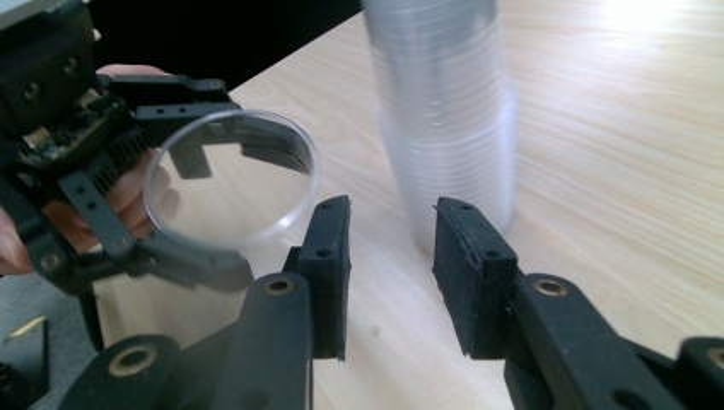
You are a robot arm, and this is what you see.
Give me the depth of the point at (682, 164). Around 231 millimeters
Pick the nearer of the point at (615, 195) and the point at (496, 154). The point at (496, 154)
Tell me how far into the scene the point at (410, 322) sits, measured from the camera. Around 215 millimeters
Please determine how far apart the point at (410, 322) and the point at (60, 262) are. Around 166 millimeters
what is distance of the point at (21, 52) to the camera Around 140 millimeters
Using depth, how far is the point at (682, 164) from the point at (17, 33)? Around 344 millimeters
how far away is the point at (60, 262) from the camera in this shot Around 131 millimeters
